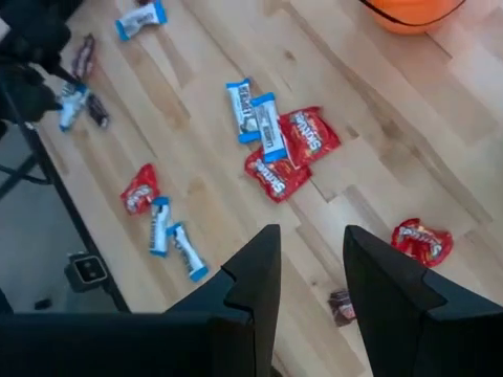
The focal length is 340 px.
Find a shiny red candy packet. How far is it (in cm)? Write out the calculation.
Position in the image: (423, 242)
Edges: (395, 228), (447, 254)
Apparent size = sqrt((447 - 395)^2 + (254 - 228)^2) = 58 px
Actual size ≈ 6.5 cm
Distance from the camera = focal length * actual size / apparent size = 340 * 6.5 / 58 = 38.1 cm
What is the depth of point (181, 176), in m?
0.529
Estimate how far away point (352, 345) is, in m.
0.432
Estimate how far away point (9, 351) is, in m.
0.035
